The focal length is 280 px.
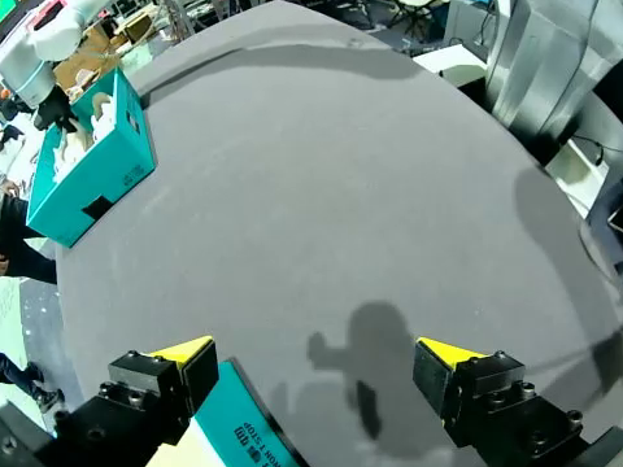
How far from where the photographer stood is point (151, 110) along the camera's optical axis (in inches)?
22.88

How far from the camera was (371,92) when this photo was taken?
0.48 metres

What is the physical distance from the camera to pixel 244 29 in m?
0.69

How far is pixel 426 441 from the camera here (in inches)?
9.86

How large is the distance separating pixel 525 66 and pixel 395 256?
2.124ft

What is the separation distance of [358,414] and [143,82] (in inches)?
40.06

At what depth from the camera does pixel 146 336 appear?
0.36 m

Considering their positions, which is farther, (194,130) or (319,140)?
(194,130)

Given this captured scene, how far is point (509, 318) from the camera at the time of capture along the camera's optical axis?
292 mm

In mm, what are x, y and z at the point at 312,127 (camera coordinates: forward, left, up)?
(459, 1, 186)

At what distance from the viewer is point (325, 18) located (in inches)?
25.37

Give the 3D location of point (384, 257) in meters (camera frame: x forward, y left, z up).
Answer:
(0.354, -0.097, -0.032)

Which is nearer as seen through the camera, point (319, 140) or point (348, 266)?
point (348, 266)

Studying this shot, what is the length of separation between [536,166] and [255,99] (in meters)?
0.57

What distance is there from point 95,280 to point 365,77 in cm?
68.3

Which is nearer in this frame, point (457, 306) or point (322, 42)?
point (457, 306)

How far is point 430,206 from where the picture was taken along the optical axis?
0.37 m

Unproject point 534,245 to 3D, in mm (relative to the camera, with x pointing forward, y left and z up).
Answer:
(321, -342, -15)

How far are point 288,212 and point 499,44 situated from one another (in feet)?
2.56

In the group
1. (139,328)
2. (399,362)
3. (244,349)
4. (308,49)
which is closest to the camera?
(399,362)

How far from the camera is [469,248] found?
33.9 cm

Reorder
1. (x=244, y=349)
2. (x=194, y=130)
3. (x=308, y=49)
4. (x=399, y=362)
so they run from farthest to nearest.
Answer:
(x=308, y=49)
(x=194, y=130)
(x=244, y=349)
(x=399, y=362)

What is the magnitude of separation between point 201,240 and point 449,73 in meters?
0.97
